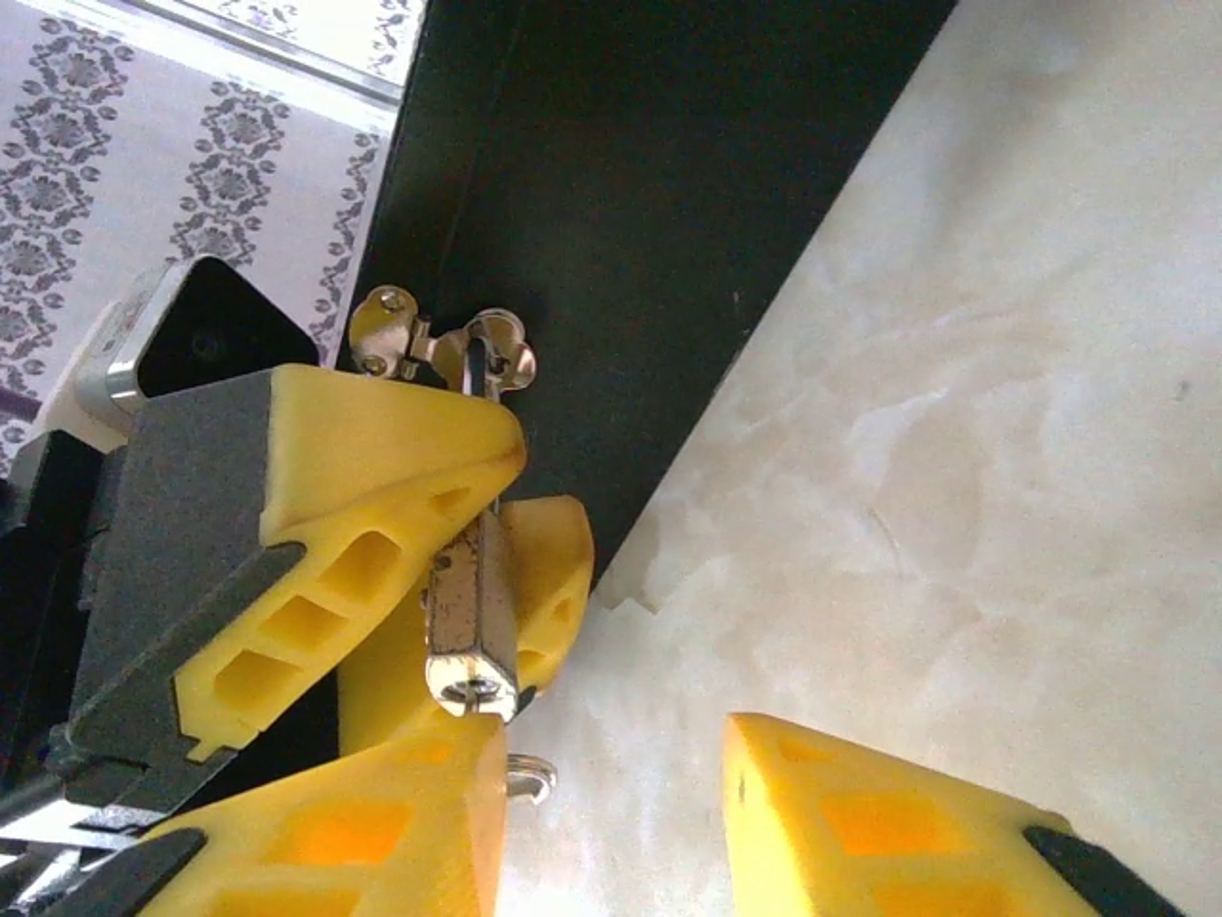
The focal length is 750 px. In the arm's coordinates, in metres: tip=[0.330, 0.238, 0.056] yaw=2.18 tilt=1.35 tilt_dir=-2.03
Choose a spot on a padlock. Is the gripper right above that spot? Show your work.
Padlock: pixel (470, 608)
Going straight down, the gripper lands at: (898, 777)
Gap right in the image ~ -0.015 m
Gap up in the image ~ 0.021 m
Image right, in the arm's axes = (cos(yaw), sin(yaw)) = (cos(2.18), sin(2.18)) = (-0.572, 0.820)
Image up, in the arm's axes = (-sin(yaw), cos(yaw)) = (-0.820, -0.572)
Move = gap right * image right + gap up * image up = -0.015 * (-0.572, 0.820) + 0.021 * (-0.820, -0.572) = (-0.009, -0.024) m
Target = tip + move = (0.330, 0.238) + (-0.009, -0.024) = (0.321, 0.214) m
Distance to move = sqrt((-0.009)**2 + (-0.024)**2) = 0.026 m
Lined up (within 0.02 m)? 0.026 >= 0.02, so no
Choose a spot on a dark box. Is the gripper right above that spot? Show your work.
Dark box: pixel (631, 211)
Going straight down, the gripper lands at: (898, 777)
Gap right in the image ~ 0.002 m
Gap up in the image ~ 0.101 m
Image right, in the arm's axes = (cos(yaw), sin(yaw)) = (cos(2.18), sin(2.18)) = (-0.572, 0.820)
Image up, in the arm's axes = (-sin(yaw), cos(yaw)) = (-0.820, -0.572)
Move = gap right * image right + gap up * image up = 0.002 * (-0.572, 0.820) + 0.101 * (-0.820, -0.572) = (-0.084, -0.056) m
Target = tip + move = (0.330, 0.238) + (-0.084, -0.056) = (0.246, 0.182) m
Distance to move = sqrt((-0.084)**2 + (-0.056)**2) = 0.101 m
Lined up (within 0.02 m)? 0.101 >= 0.02, so no
